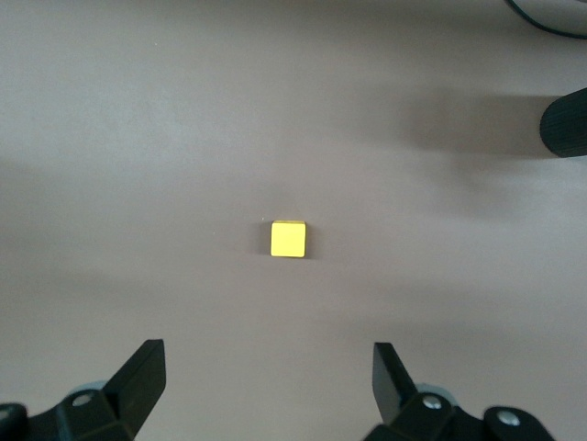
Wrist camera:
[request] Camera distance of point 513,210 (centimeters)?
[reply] 57
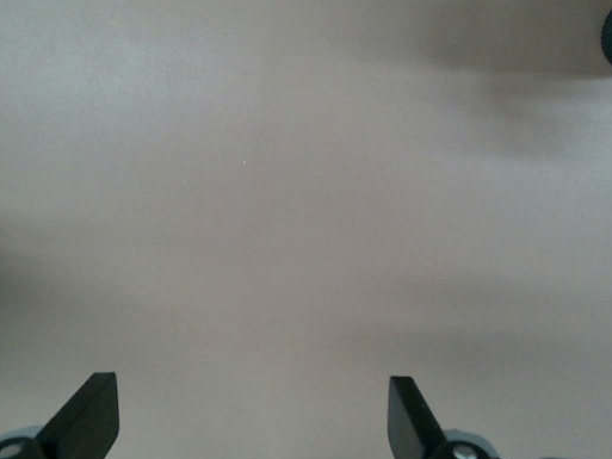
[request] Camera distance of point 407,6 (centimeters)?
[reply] 56
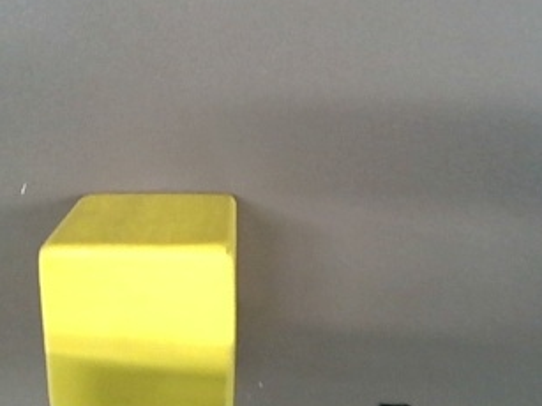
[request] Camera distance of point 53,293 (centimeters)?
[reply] 17
